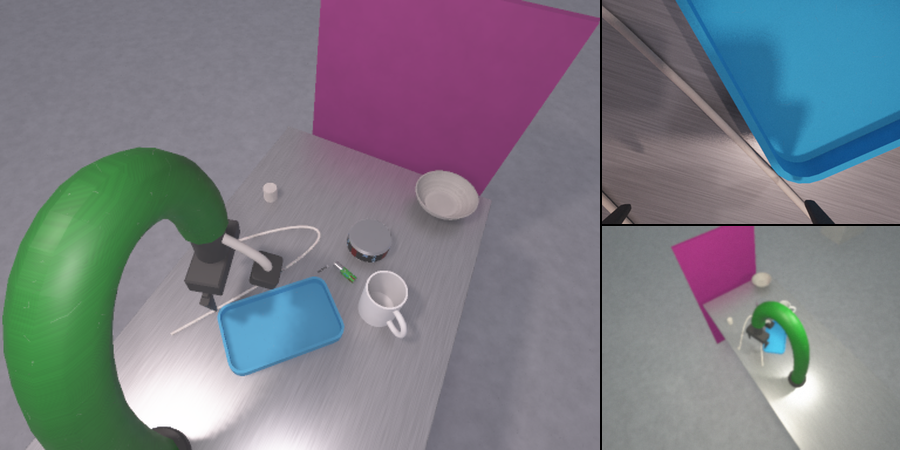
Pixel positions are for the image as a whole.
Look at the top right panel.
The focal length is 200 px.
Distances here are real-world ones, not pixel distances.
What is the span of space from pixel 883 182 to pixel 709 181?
0.425 feet

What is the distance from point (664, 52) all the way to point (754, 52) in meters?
0.055

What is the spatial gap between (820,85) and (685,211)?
13.8cm

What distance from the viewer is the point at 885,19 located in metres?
0.115

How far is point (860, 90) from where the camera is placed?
12.6 centimetres

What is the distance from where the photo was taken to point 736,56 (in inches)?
4.64

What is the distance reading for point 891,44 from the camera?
0.119 metres

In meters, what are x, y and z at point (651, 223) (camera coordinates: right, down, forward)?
(-0.081, 0.091, 0.158)

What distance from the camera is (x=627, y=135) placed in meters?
0.134

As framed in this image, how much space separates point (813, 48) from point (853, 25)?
0.025 metres

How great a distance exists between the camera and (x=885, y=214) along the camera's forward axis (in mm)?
160

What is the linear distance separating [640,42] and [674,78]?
0.092ft

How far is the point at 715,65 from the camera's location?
103 millimetres

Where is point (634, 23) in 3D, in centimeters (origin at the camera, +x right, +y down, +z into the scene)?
(-6.9, -5.2, 11.3)

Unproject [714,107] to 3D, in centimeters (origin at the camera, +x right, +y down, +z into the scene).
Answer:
(-2.5, -0.3, 13.0)

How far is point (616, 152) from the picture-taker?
13.8 cm

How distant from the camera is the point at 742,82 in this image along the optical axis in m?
0.123
